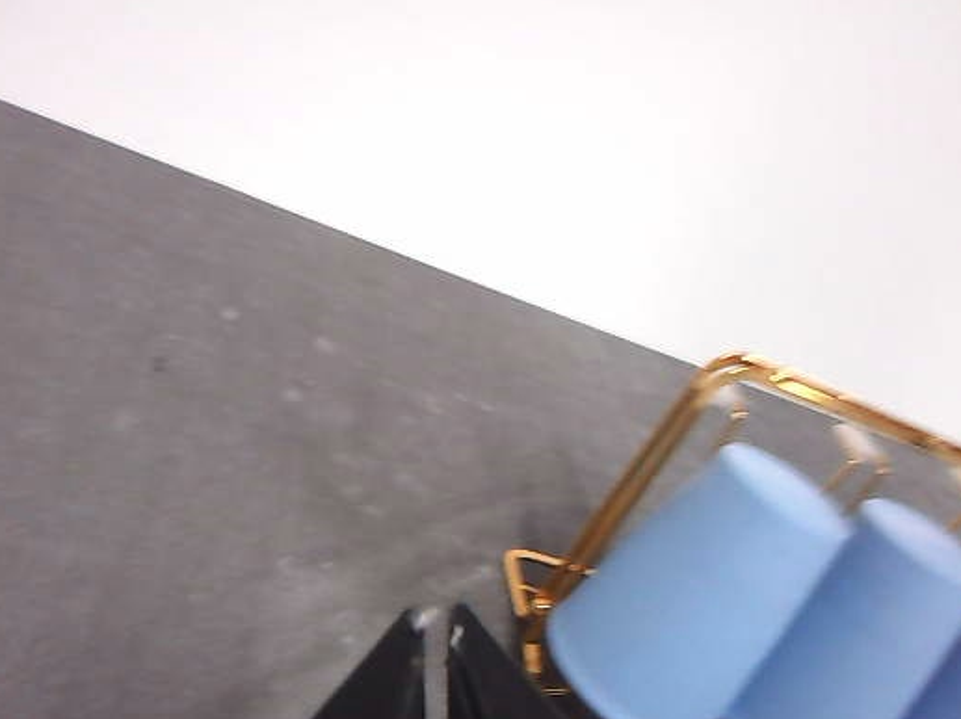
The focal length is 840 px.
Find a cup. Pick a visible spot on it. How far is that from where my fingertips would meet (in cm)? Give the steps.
Where the fingertips would meet: pixel (442, 634), depth ≈ 12.3 cm
Cup: pixel (664, 634), depth ≈ 33.8 cm
Ahead = object depth − fingertip depth = 33.8 − 12.3 = 21.5 cm
Right of the fingertips ≈ 9.0 cm
Down from the fingertips ≈ 5.1 cm
Total distance = √(ahead² + right² + down²) = √(21.5² + 9.0² + 5.1²) = 23.9 cm
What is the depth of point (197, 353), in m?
0.51
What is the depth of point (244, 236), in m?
0.66
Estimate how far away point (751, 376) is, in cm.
35.5
